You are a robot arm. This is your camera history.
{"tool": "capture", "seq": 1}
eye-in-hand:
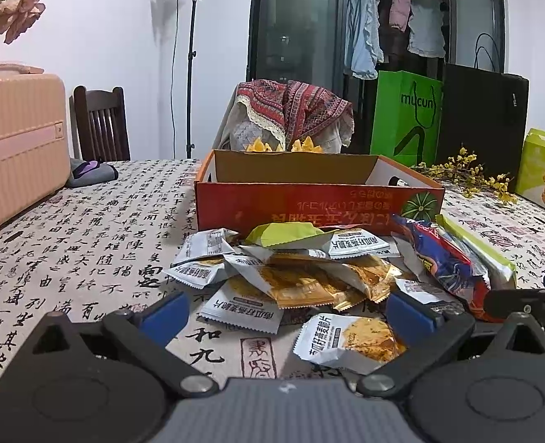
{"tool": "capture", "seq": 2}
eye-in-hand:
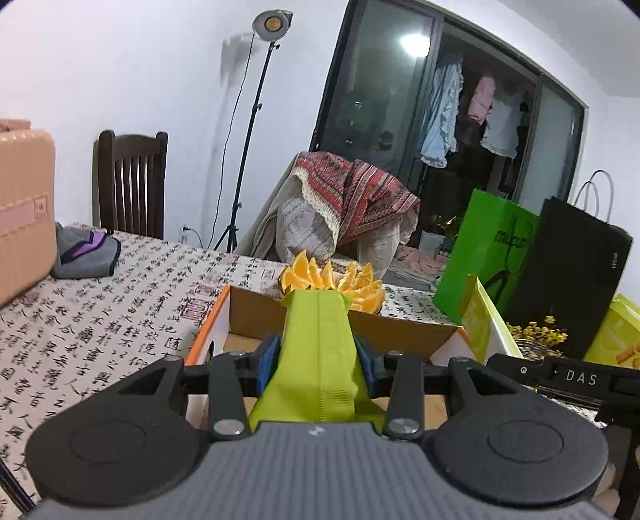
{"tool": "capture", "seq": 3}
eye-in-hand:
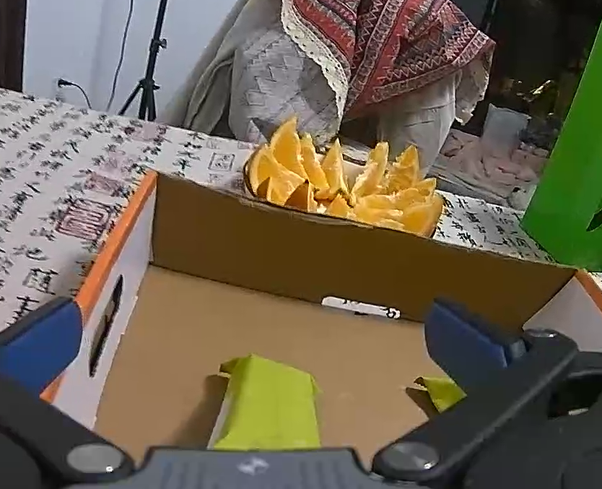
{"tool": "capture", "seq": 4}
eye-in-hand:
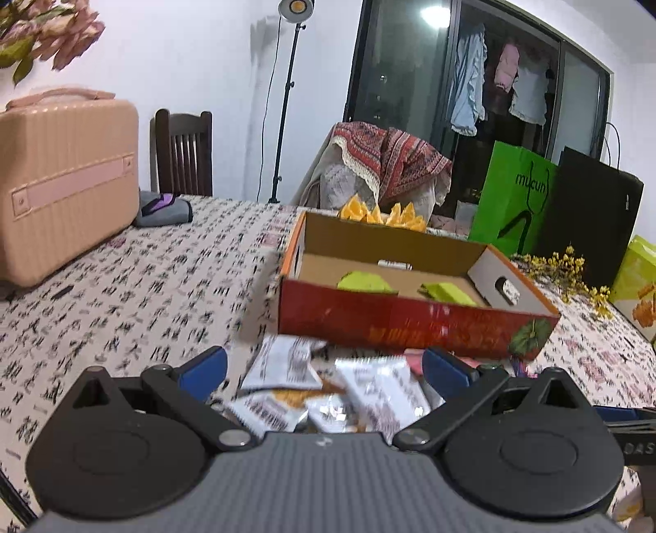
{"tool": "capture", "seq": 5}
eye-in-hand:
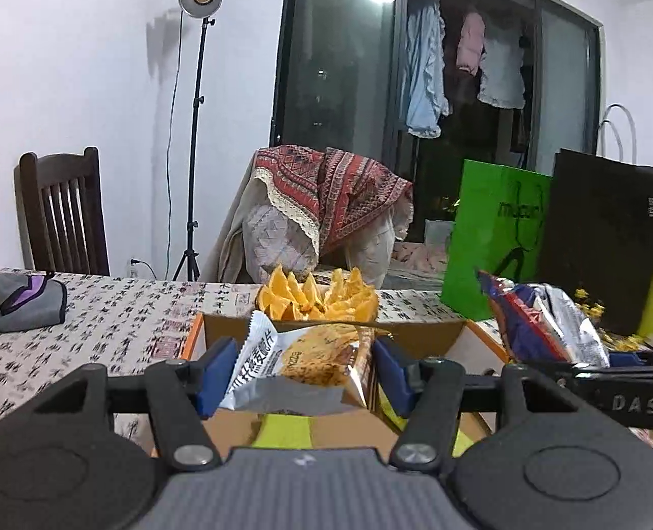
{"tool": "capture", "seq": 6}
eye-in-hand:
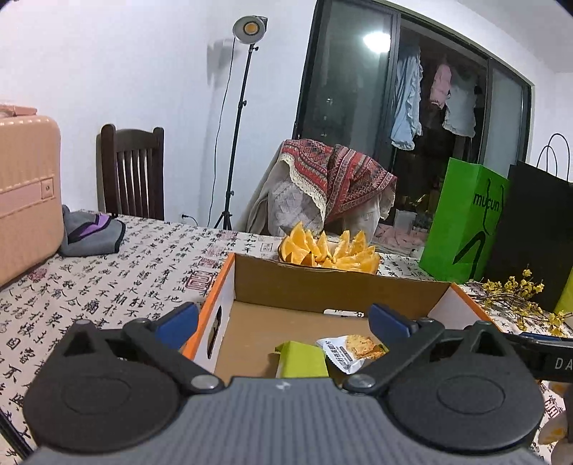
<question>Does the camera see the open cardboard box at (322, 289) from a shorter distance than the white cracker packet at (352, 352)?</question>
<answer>nope</answer>
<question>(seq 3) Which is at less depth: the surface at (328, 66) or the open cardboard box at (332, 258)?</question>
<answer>the open cardboard box at (332, 258)</answer>
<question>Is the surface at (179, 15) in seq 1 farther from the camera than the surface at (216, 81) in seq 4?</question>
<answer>yep</answer>
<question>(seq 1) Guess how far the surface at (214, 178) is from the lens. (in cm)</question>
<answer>52.1 cm</answer>
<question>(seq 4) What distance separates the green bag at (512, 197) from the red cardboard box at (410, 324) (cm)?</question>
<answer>49.0 cm</answer>
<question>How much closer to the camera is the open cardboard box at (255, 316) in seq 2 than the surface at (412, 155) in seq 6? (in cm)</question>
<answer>229.7 cm</answer>
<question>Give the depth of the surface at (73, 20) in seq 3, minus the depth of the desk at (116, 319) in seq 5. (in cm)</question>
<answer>85.9 cm</answer>
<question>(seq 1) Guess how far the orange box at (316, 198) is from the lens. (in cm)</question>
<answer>35.8 cm</answer>
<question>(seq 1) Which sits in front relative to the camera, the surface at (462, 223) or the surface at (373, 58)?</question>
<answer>the surface at (462, 223)</answer>
